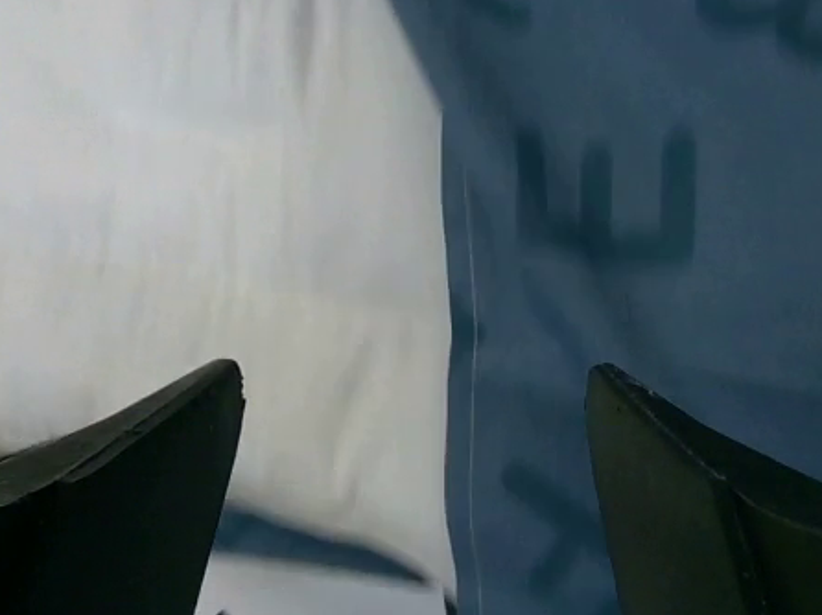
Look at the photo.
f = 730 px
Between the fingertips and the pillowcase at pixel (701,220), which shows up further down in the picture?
The fingertips are further down in the picture.
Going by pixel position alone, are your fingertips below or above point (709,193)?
The fingertips appear below point (709,193) in the image.
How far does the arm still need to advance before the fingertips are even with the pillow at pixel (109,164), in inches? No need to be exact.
About 7 inches, forward only.
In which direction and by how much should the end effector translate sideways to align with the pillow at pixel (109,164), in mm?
Estimate: 145 millimetres left.
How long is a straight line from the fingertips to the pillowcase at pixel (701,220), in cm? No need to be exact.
I estimate 16 centimetres.
